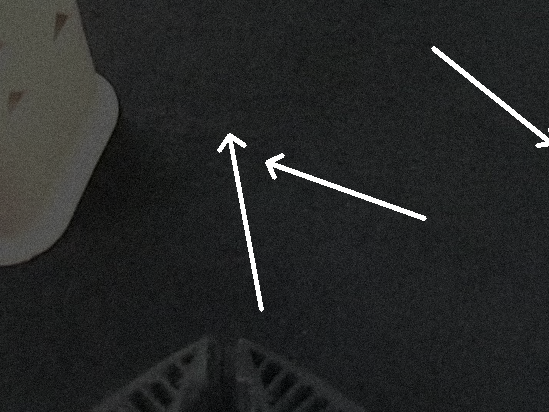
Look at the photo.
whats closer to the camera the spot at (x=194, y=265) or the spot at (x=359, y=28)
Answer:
the spot at (x=194, y=265)
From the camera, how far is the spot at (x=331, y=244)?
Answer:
18.9 centimetres
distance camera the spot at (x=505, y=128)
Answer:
21.0 centimetres
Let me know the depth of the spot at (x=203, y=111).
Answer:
21.0 centimetres
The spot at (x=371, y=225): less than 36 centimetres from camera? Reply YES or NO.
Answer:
YES
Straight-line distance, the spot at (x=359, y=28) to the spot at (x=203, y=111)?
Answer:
5.9 centimetres
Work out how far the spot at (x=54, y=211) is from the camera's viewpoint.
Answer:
18.6 centimetres
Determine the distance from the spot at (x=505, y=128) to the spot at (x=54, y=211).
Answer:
13.1 centimetres
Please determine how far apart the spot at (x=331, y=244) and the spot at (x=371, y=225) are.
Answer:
1.3 centimetres
